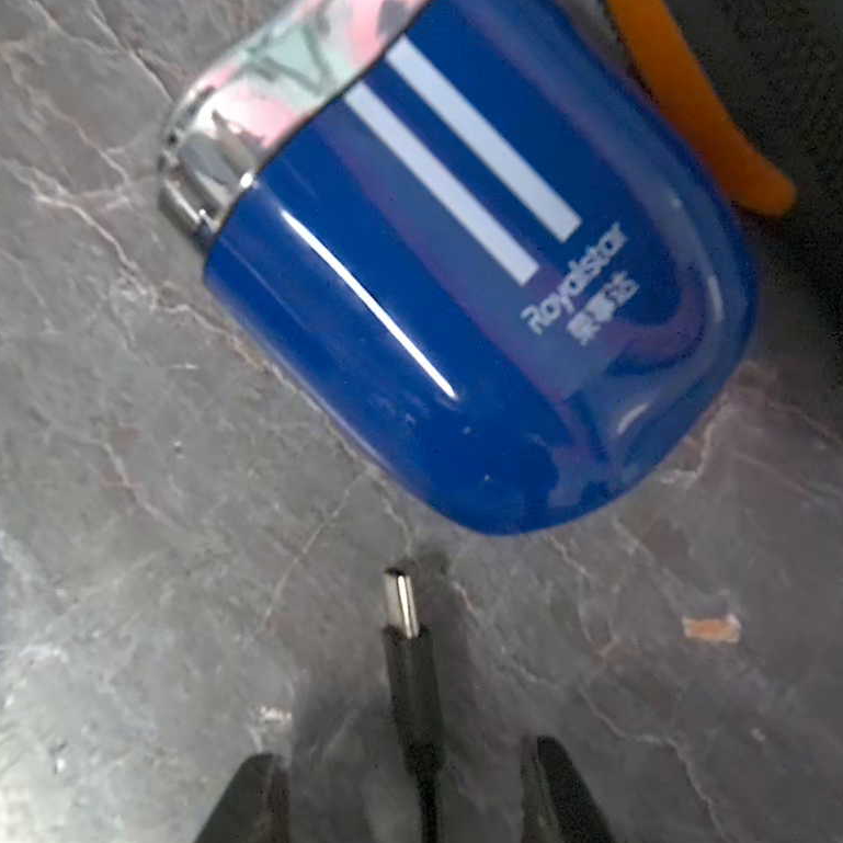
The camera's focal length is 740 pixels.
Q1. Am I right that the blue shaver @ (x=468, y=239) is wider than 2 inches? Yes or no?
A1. yes

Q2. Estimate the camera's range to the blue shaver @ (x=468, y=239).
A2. around 8.3 centimeters

